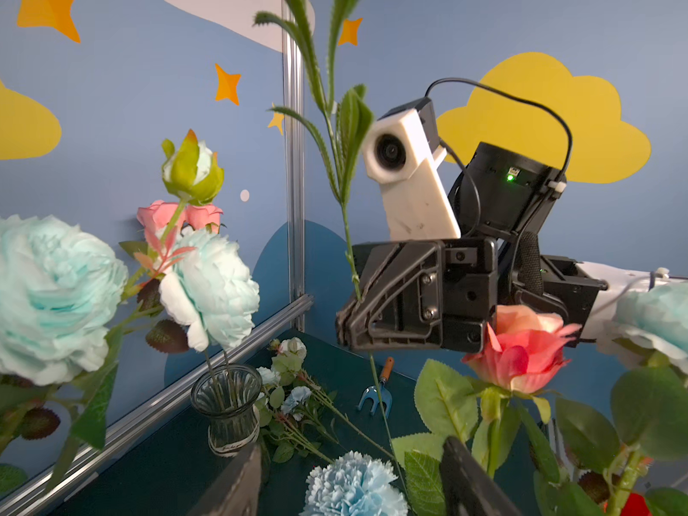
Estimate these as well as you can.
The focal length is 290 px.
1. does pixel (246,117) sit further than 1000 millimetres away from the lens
no
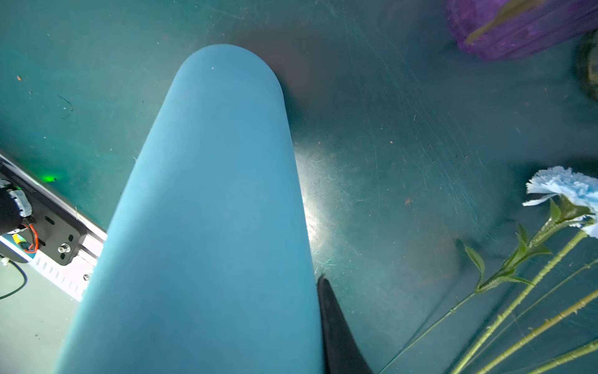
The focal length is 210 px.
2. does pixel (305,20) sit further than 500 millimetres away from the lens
no
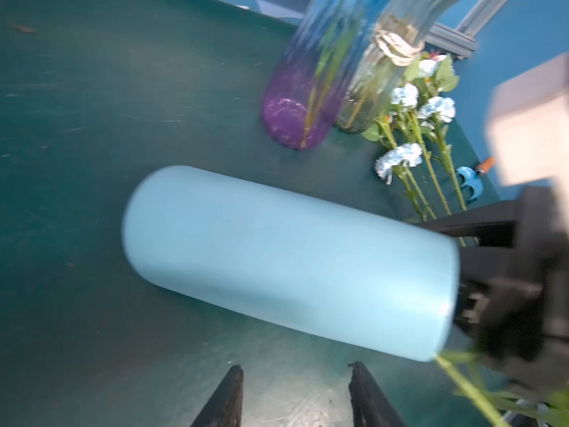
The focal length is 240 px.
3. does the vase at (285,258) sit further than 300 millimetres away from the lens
no
